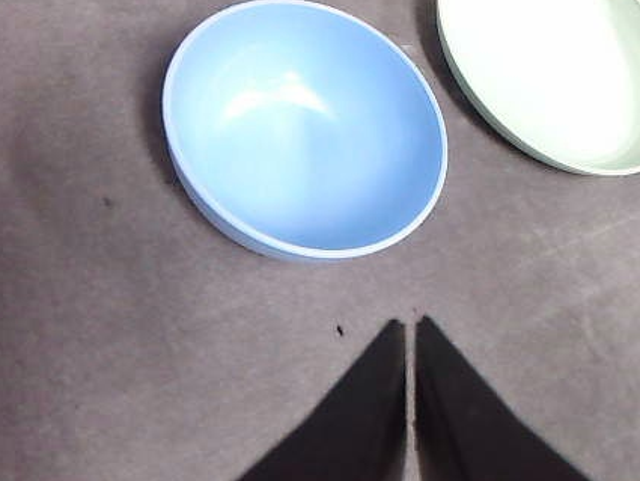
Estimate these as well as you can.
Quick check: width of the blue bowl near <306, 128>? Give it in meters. 0.14 meters.
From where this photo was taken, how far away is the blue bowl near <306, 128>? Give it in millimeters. 368 millimeters.
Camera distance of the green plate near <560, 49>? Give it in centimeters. 50 centimeters.
